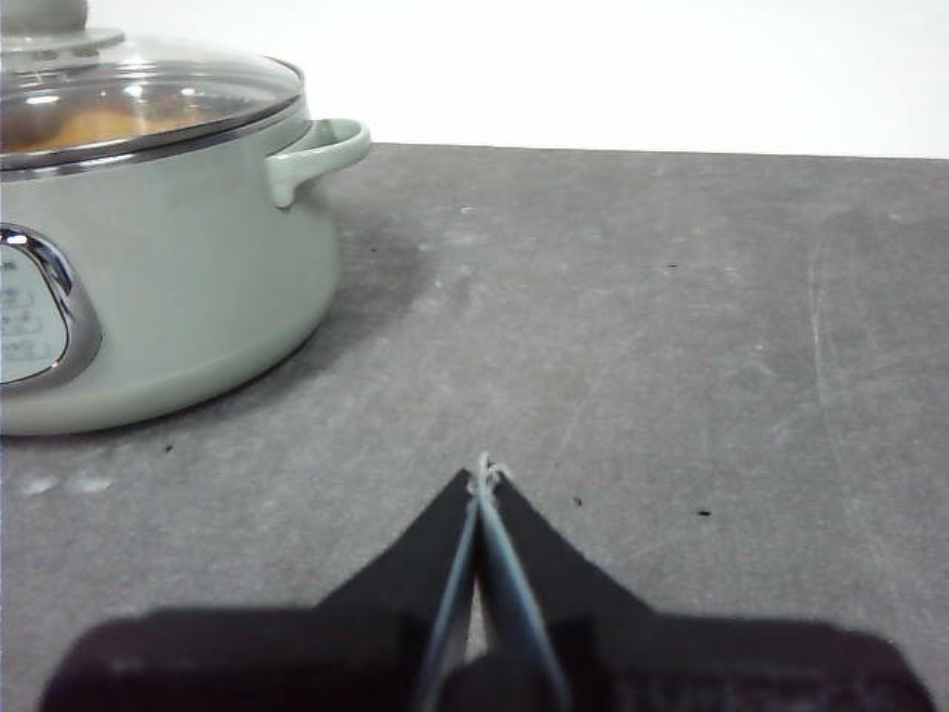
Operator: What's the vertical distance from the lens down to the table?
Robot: 21.3 cm
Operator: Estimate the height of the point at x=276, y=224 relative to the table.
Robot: 9.0 cm
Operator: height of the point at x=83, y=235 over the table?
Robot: 11.0 cm
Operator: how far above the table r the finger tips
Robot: 11.8 cm
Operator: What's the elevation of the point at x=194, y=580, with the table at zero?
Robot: 0.0 cm
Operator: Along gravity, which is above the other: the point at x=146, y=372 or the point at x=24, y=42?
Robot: the point at x=24, y=42
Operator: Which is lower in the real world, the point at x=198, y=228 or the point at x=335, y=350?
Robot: the point at x=335, y=350
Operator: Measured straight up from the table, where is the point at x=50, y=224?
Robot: 11.7 cm
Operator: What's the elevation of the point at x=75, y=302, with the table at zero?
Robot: 8.5 cm
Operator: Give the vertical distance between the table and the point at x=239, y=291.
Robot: 6.7 cm
